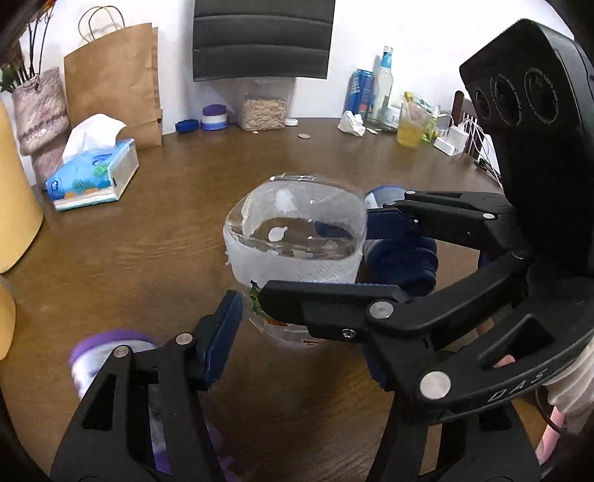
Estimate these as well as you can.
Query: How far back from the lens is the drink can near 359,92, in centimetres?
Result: 53.1
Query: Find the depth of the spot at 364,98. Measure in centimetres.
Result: 53.9
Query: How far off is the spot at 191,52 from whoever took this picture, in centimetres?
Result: 32.2
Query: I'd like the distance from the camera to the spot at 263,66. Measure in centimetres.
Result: 31.5
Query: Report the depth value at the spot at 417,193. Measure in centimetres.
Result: 13.7
